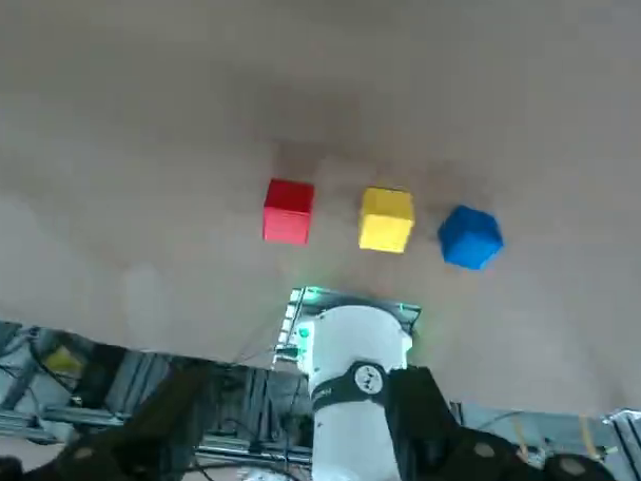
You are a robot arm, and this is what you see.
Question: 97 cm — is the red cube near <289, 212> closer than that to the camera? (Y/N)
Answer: Y.

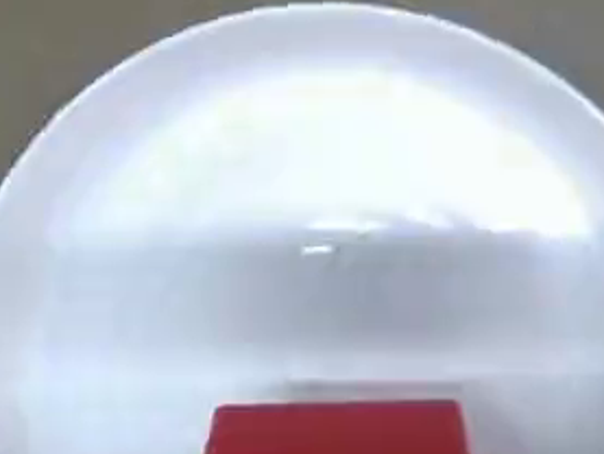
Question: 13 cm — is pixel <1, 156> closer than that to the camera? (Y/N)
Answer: N.

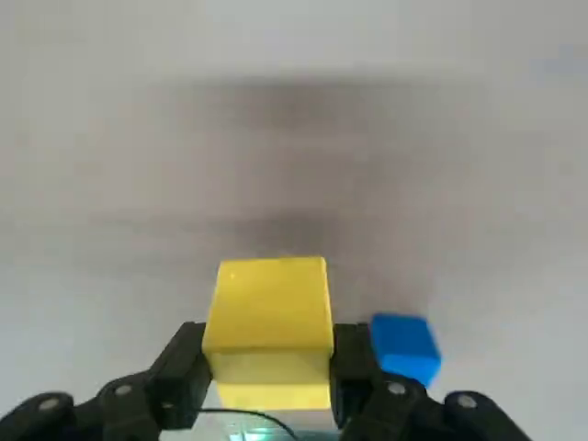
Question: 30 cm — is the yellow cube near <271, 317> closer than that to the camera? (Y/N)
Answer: Y.

